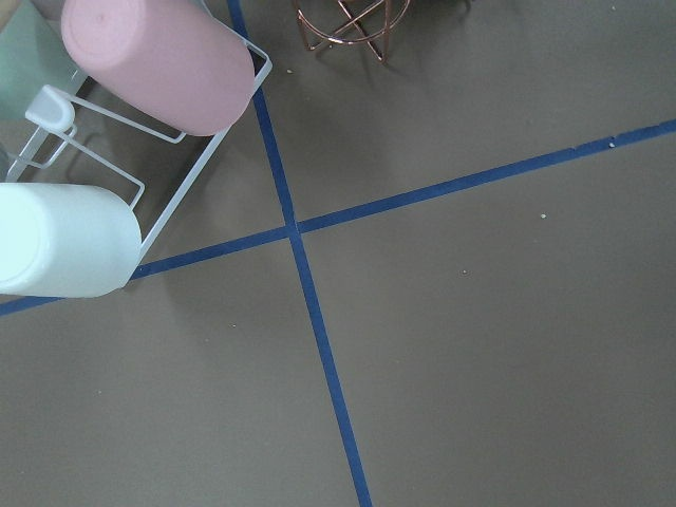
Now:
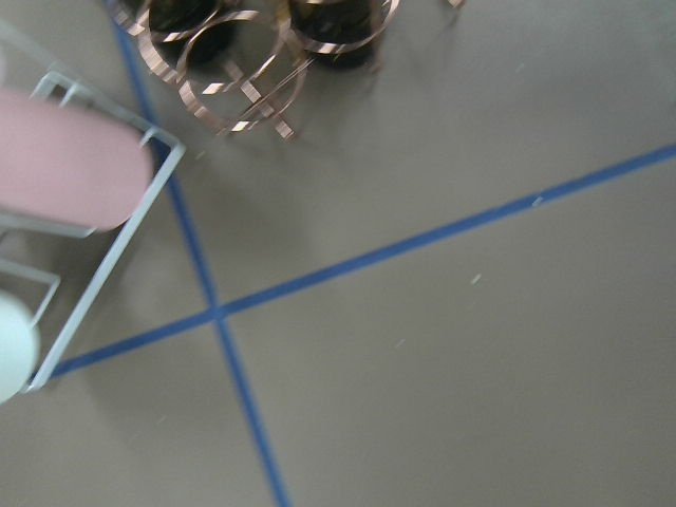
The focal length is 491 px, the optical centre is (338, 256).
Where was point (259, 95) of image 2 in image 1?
[350, 17]
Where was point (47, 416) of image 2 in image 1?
[127, 314]
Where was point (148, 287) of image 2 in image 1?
[229, 199]
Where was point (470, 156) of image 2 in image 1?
[554, 95]
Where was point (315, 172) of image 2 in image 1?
[399, 99]
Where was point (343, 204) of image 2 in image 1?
[425, 132]
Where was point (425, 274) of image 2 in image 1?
[498, 206]
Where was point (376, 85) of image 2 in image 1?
[467, 14]
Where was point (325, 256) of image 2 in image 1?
[403, 182]
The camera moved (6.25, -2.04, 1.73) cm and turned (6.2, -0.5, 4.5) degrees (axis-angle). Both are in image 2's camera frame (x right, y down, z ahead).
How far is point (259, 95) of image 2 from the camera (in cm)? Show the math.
In image 1: (350, 17)
Lens distortion: small
With the camera's turn undone = (350, 17) rotated by (-6.2, 0.5, -4.5) degrees = (338, 79)
Shift in x = 338 - 259 = 79 px
Pixels from centre = 338 - 338 = 0 px
Depth = (focal length * move right - pixels from centre * move ahead) / shift = (491 * 6.25 - 0 * 1.73) / 79 = (3068.75 - 0) / 79 = 3068.75 / 79 = 38.8 cm
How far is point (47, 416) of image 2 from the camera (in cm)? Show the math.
In image 1: (127, 314)
Lens distortion: small
With the camera's turn undone = (127, 314) rotated by (-6.2, 0.5, -4.5) degrees = (135, 385)
Shift in x = 135 - 47 = 88 px
Pixels from centre = 135 - 338 = -203 px
Depth = (focal length * move right - pixels from centre * move ahead) / shift = (491 * 6.25 - (-203) * 1.73) / 88 = (3068.75 - (-351.19)) / 88 = 3419.94 / 88 = 38.9 cm
